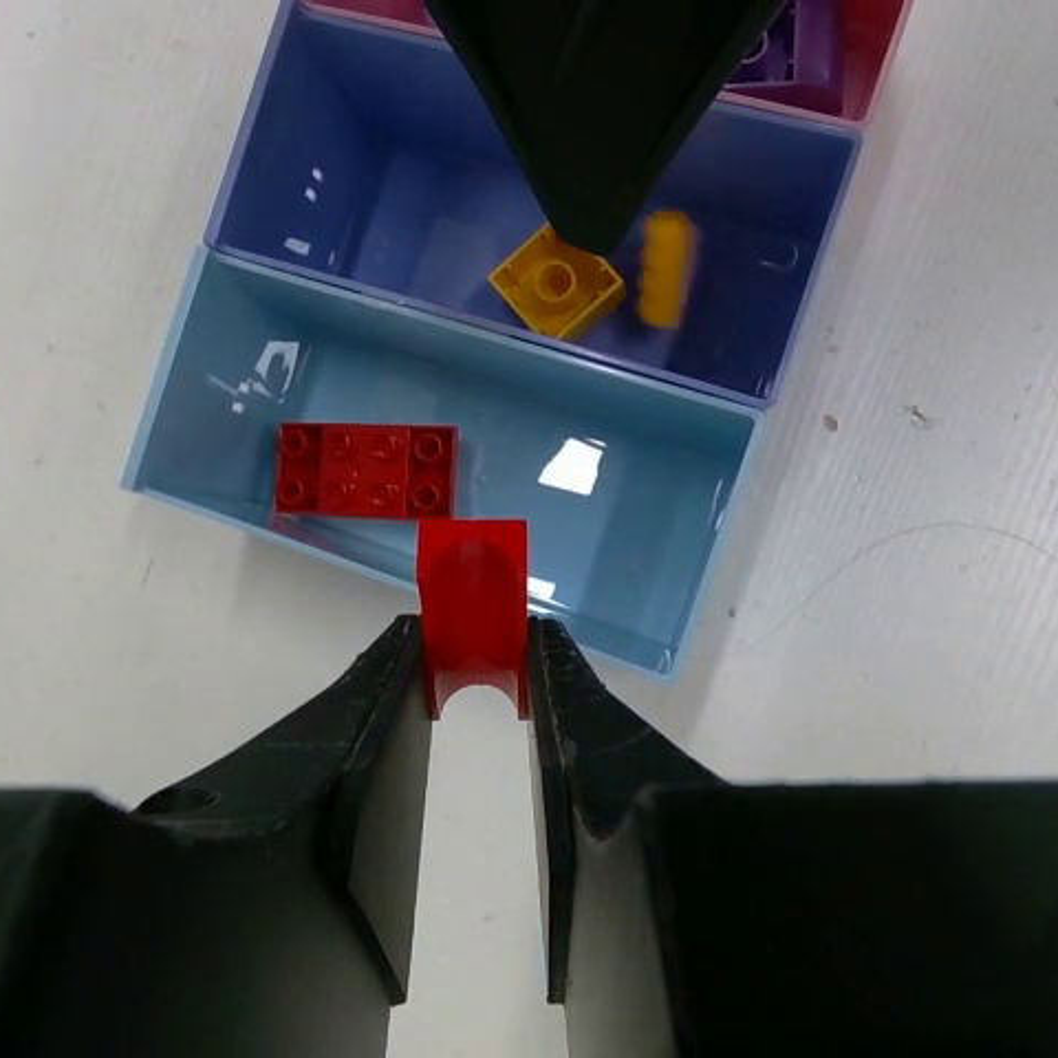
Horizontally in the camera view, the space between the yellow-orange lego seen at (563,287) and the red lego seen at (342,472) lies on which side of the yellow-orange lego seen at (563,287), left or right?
left
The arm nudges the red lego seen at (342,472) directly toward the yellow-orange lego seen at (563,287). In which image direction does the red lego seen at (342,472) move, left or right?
right
